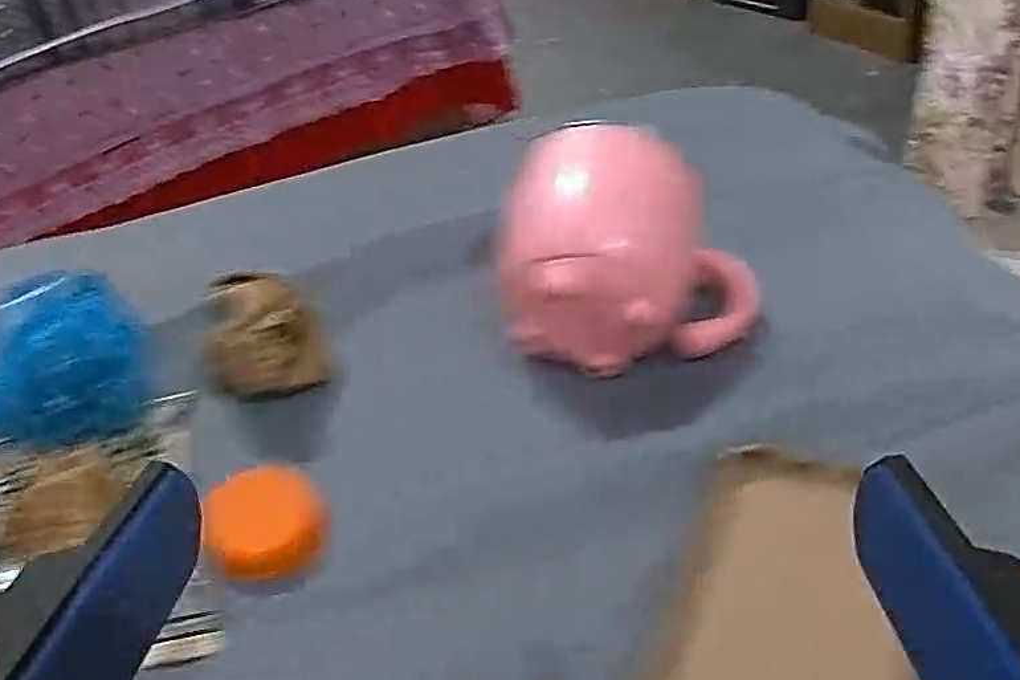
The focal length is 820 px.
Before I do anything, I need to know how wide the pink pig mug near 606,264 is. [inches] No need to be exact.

3 inches

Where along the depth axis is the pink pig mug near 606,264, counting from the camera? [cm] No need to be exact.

28 centimeters

